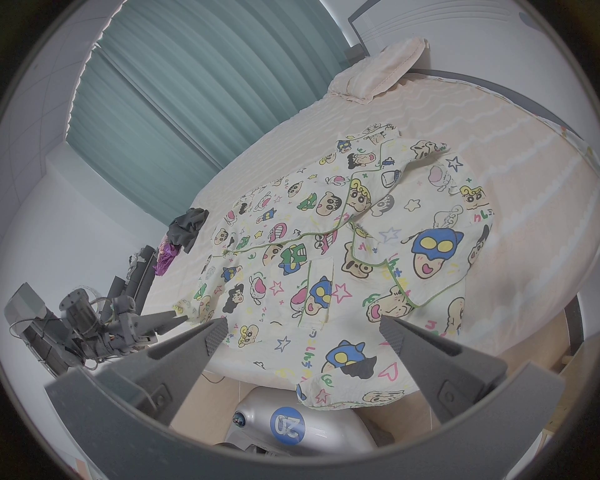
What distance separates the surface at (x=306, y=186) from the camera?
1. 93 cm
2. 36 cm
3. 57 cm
2.
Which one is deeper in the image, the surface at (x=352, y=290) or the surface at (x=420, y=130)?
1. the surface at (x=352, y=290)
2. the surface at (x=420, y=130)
2.
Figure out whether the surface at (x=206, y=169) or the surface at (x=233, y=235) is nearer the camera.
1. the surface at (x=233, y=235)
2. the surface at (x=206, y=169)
1.
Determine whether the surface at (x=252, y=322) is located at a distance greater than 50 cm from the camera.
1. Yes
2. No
2.
